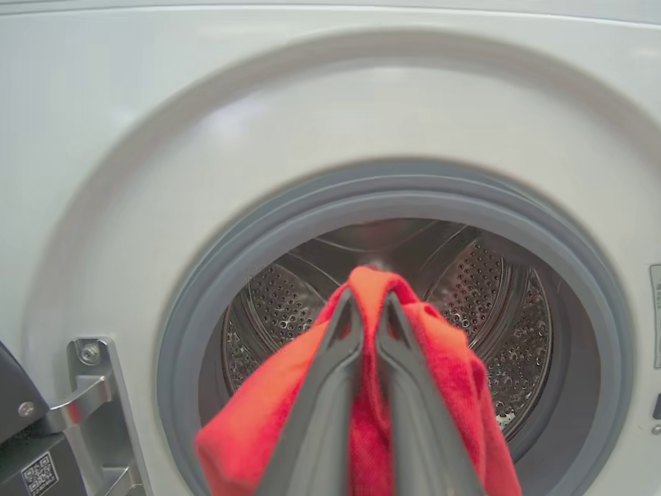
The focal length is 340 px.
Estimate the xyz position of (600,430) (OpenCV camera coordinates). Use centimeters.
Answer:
(17.5, 12.0, 19.7)

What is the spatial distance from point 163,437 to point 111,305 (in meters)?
0.086

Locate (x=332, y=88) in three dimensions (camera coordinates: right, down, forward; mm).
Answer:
(1, -76, 161)

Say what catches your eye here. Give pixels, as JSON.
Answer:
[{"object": "drum", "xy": [505, 309]}, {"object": "red cloth", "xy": [443, 365]}]

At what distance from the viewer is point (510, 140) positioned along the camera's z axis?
0.160 m

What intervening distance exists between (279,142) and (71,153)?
9.6 centimetres

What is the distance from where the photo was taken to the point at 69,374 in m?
0.206

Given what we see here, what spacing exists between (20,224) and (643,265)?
1.093 feet

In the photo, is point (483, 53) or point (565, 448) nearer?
point (483, 53)

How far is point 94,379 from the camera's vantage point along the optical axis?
0.202 m

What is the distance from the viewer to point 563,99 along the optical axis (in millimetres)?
151

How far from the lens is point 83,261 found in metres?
0.193

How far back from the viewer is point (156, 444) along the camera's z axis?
21.5cm

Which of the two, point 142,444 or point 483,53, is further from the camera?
point 142,444

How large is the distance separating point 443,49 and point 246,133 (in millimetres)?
103

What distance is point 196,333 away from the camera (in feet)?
0.651

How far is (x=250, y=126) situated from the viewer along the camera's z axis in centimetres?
16.9
